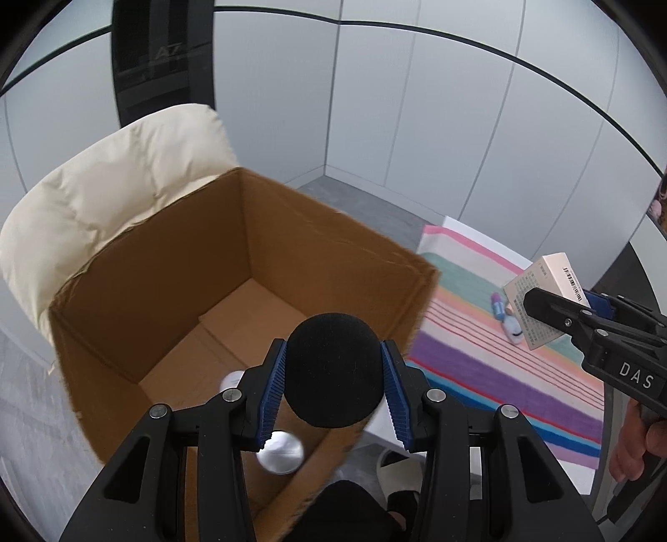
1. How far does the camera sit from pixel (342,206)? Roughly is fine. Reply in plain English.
About 137 cm from the camera.
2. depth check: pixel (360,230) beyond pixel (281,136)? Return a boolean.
False
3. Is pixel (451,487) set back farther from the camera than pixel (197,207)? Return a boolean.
False
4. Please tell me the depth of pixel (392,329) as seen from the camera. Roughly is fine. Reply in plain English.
Approximately 31 cm.
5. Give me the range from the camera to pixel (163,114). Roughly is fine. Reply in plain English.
33 cm from the camera.
